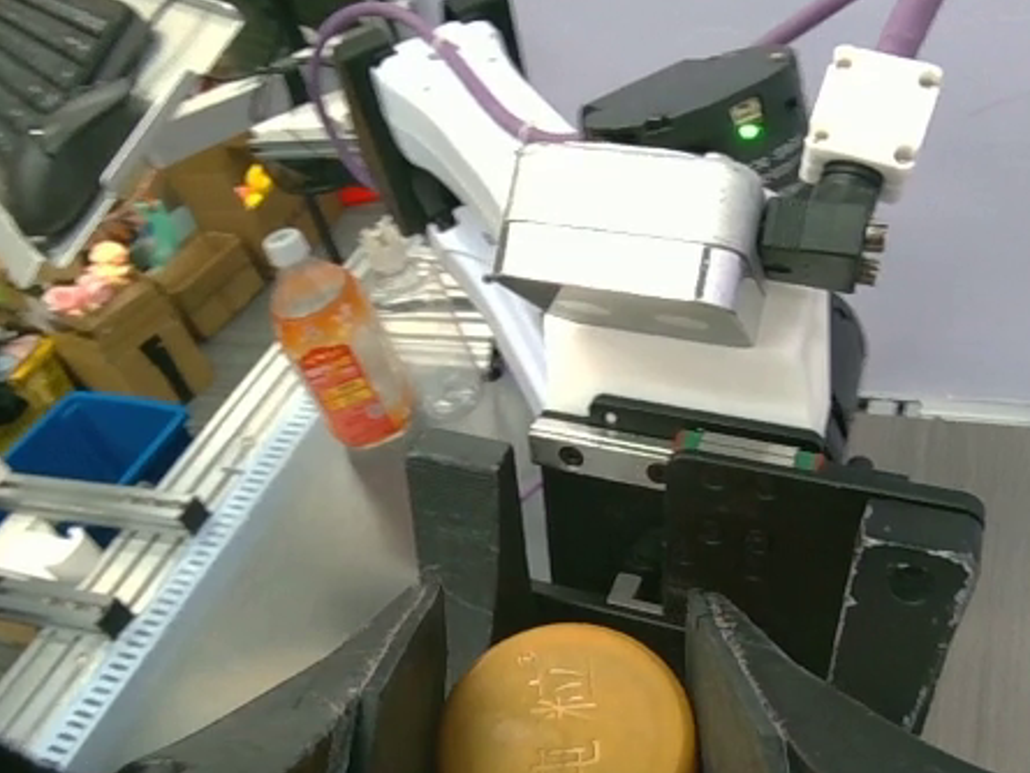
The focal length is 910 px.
[request] Moving a pointer rightward across the image, is the orange bottle near [329, 329] reached after the amber cap near [565, 732]?
[reply] no
[request] After a 180-degree roll of the camera about its lens axis, is the amber cap near [565, 732] pictured to the right or left of the orange bottle near [329, 329]?
[reply] left
[request] To crop the orange bottle near [329, 329] out of the photo while keeping the amber cap near [565, 732], which edge should you trim from: top or bottom?
[reply] top
[request] With equal real widths, which would appear wider in the image: the amber cap near [565, 732] or the orange bottle near [329, 329]?
[reply] the amber cap
